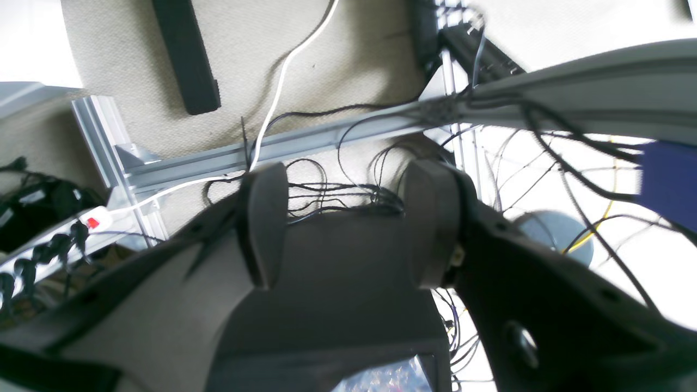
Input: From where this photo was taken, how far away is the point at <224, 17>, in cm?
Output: around 39.6 centimetres
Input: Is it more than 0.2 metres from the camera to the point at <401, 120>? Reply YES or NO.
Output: YES
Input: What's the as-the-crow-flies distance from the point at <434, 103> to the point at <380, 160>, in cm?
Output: around 10.9 centimetres
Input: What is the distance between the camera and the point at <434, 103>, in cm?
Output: around 37.2 centimetres
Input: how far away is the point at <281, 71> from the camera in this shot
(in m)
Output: around 0.408 metres
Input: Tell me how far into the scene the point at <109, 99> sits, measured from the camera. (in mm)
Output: around 402 millimetres
